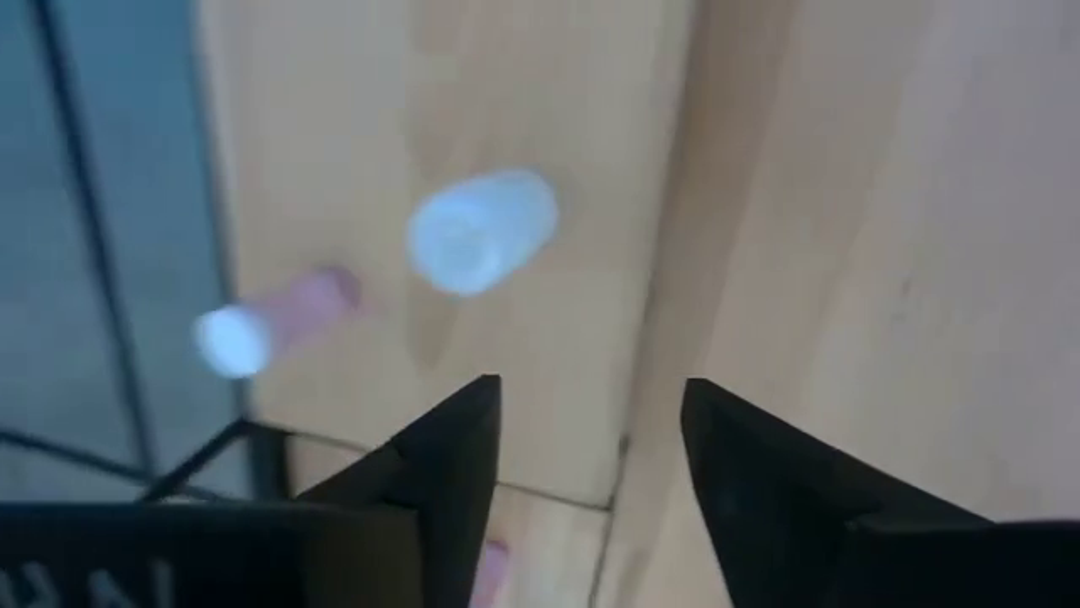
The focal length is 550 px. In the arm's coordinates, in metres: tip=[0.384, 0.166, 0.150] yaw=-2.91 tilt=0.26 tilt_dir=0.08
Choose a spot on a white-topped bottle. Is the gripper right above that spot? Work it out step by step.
White-topped bottle: at (481, 232)
Spot straight below the gripper: (646, 272)
Error right in the picture ≈ -0.044 m
Error up in the picture ≈ 0.025 m
Picture right, in the arm's axes = (cos(yaw), sin(yaw)) = (cos(-2.91), sin(-2.91)) = (-0.973, -0.230)
Picture up, in the arm's axes = (-sin(yaw), cos(yaw)) = (0.230, -0.973)
Move = error right · picture right + error up · picture up = -0.044 · (-0.973, -0.230) + 0.025 · (0.230, -0.973) = (0.049, -0.014) m
Target = tip + move = (0.384, 0.166) + (0.049, -0.014) = (0.433, 0.152) m
Length of the move = √(0.049² + (-0.014)²) = 0.051 m
Lined up (within 0.02 m)? 0.051 ≥ 0.02, so no
